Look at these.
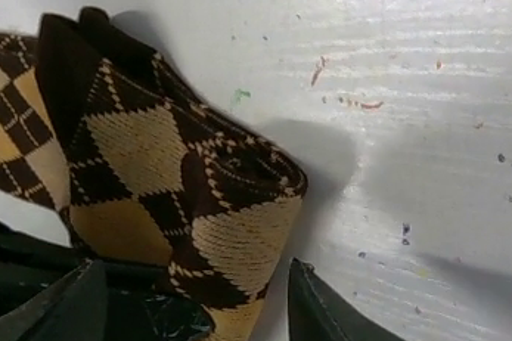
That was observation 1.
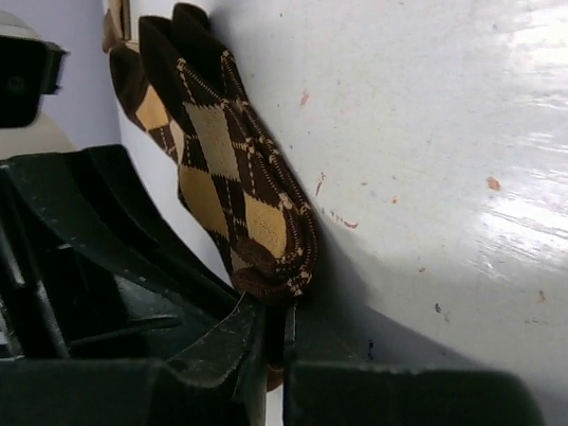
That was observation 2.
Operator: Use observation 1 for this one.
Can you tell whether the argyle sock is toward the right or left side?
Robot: Left
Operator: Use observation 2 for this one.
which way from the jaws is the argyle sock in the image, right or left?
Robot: Left
